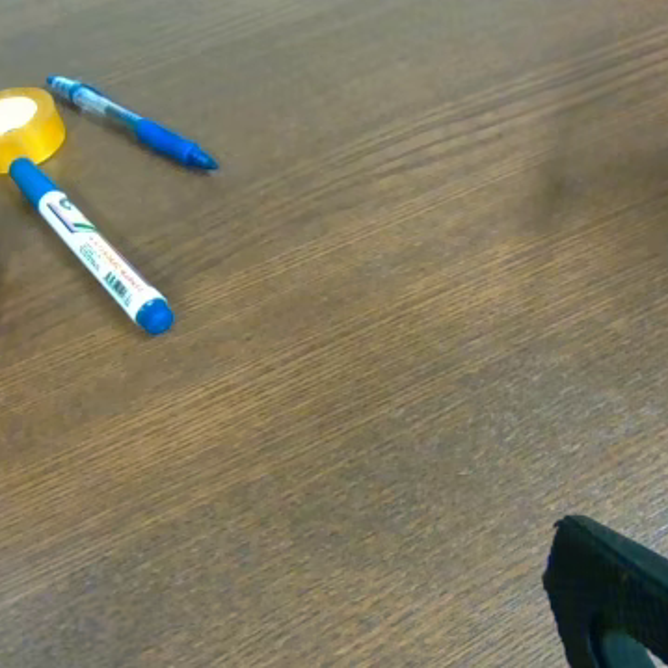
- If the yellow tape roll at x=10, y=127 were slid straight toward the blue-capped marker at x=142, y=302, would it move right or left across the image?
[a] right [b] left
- a
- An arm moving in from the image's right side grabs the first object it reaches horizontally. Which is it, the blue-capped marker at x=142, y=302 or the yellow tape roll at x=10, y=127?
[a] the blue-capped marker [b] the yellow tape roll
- a
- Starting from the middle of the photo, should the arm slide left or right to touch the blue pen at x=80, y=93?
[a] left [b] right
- a
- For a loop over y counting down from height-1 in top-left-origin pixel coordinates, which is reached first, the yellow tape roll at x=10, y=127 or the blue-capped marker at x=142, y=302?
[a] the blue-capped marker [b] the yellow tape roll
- a
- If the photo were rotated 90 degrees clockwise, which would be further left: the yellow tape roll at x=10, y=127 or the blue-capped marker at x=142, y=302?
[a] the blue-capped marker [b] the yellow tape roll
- a
